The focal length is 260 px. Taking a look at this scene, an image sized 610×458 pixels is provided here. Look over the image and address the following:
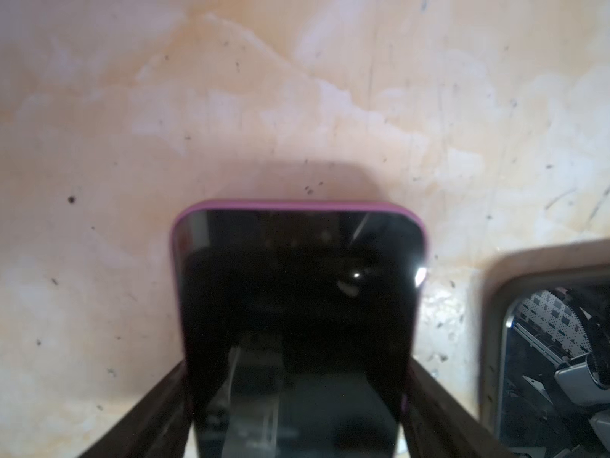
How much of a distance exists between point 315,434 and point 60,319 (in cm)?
9.8

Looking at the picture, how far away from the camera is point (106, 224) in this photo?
8.4 centimetres

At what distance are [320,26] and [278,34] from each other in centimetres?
1.2

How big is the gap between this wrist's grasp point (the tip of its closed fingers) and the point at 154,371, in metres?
0.054

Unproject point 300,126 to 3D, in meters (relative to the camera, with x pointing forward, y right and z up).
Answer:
(0.078, -0.002, 0.029)

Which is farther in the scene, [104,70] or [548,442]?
[548,442]

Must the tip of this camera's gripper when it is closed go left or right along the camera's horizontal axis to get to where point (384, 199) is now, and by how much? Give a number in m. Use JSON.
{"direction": "right", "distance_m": 0.029}

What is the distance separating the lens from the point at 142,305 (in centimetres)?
9.0

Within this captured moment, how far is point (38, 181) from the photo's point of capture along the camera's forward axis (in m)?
0.080

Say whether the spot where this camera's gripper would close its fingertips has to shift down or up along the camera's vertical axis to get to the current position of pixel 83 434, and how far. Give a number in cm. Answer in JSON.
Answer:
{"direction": "down", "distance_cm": 2.8}

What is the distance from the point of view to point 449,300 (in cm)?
9.3

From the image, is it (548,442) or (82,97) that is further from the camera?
(548,442)

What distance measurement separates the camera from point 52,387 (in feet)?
0.319

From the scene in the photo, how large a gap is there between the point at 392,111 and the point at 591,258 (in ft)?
0.274

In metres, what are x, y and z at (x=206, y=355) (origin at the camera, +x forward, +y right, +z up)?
(0.080, -0.031, -0.037)

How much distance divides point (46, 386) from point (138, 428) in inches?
2.78

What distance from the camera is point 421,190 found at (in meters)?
0.084

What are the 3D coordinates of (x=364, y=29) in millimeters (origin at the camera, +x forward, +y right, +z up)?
(73, 17, 52)

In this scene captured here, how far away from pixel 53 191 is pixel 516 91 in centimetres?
14.6

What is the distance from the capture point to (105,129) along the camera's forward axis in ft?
0.253

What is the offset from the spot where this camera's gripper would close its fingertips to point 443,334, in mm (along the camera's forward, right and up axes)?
(1, 54, 14)

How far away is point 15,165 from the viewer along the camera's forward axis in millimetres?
79

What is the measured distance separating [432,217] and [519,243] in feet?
0.102

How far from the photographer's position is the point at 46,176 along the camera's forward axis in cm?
8.0
